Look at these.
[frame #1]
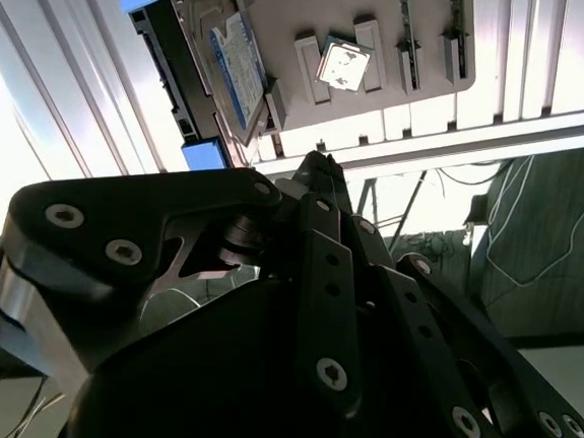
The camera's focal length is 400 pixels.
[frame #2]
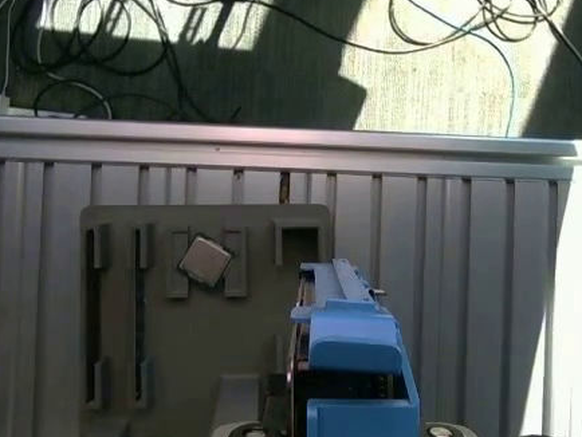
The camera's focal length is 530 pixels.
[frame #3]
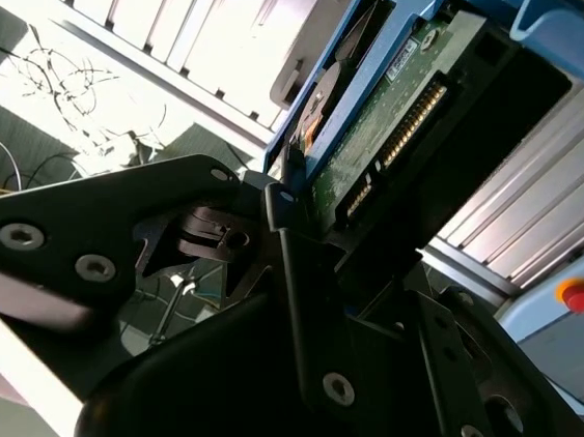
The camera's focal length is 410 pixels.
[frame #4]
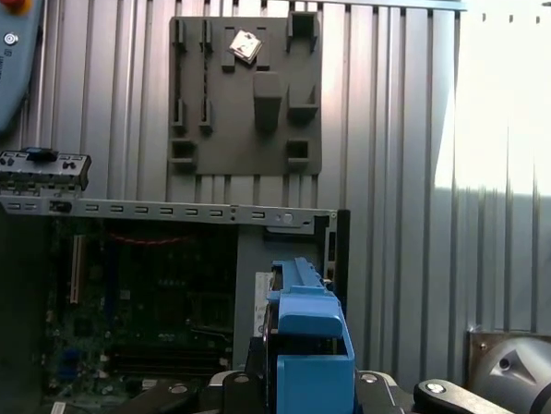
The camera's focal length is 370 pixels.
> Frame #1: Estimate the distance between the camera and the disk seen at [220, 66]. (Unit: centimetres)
22.1 cm
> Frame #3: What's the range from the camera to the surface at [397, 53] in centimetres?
12.8 cm
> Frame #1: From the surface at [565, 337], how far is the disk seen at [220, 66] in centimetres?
199.3 cm
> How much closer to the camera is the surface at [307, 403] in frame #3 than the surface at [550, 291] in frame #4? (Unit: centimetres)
45.1 cm
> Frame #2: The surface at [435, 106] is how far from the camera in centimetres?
132.0 cm
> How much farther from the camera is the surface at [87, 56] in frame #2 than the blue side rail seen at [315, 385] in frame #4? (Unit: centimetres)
117.7 cm
